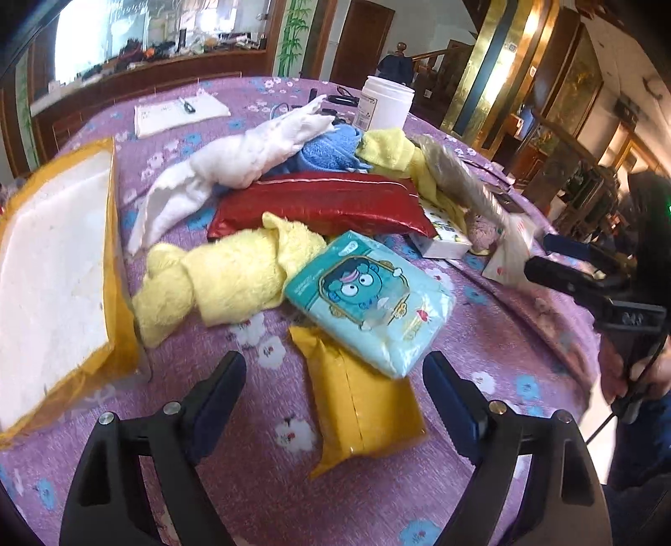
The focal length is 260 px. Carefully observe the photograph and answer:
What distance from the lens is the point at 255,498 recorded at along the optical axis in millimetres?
88

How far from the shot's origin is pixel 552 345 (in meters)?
0.18

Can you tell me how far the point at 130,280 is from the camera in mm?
143

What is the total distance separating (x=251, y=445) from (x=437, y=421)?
0.11 metres

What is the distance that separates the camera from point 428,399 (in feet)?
0.46

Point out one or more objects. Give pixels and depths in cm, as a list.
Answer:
- blue towel (331, 151): 20.0 cm
- red pouch (323, 206): 16.8 cm

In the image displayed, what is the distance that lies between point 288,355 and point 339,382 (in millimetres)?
41

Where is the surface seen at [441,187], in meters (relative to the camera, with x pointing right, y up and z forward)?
(0.103, 0.092, 0.223)

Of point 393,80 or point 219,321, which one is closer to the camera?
point 219,321

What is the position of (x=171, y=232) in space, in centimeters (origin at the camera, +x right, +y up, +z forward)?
(-13.4, 4.1, 17.8)

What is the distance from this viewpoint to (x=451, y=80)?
245.0 cm

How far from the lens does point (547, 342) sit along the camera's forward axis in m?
0.18

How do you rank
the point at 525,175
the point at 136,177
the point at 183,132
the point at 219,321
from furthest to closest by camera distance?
the point at 525,175, the point at 183,132, the point at 136,177, the point at 219,321

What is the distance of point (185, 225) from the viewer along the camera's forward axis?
0.19m

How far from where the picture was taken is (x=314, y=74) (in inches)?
39.15

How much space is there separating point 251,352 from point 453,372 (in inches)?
4.20

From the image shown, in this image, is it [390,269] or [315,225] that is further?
[315,225]

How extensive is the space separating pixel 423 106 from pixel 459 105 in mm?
1361
